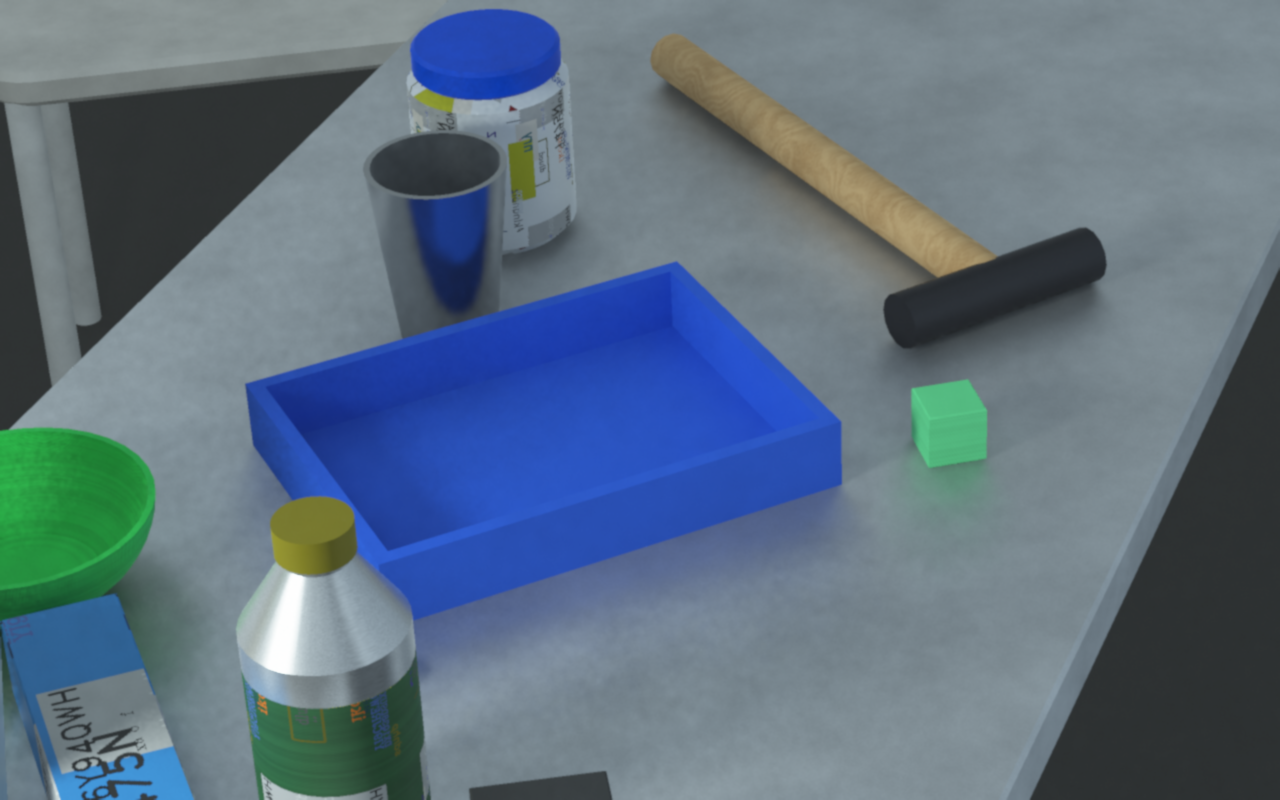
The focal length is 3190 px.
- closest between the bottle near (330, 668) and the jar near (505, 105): The bottle
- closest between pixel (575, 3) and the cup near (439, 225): The cup near (439, 225)
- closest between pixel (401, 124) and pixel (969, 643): Pixel (969, 643)
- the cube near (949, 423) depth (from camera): 1.4 metres
